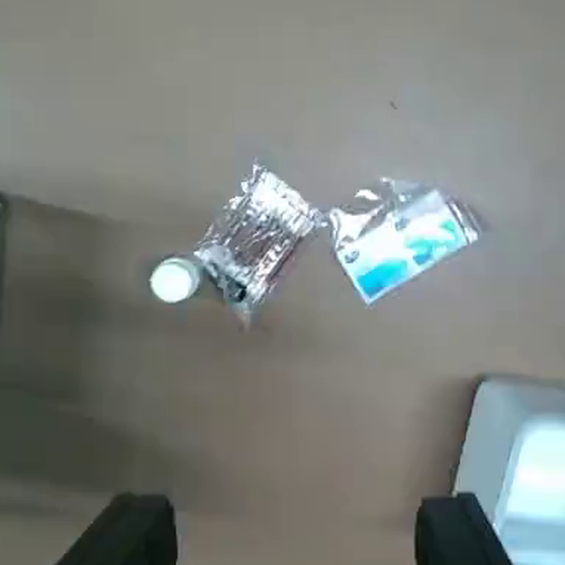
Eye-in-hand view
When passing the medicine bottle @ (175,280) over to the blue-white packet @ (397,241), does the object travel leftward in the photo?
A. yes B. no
B
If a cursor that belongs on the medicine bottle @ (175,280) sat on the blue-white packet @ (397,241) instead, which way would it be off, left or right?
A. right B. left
A
